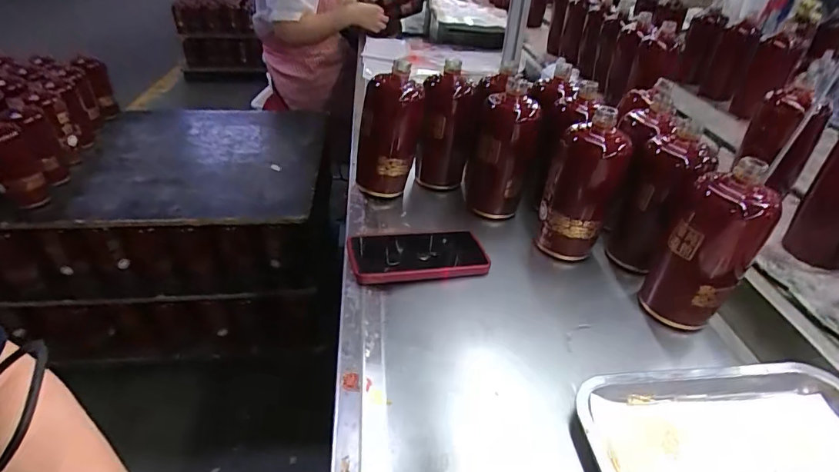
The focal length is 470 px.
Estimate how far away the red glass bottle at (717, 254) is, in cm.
49.8
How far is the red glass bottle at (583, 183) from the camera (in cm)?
59.0
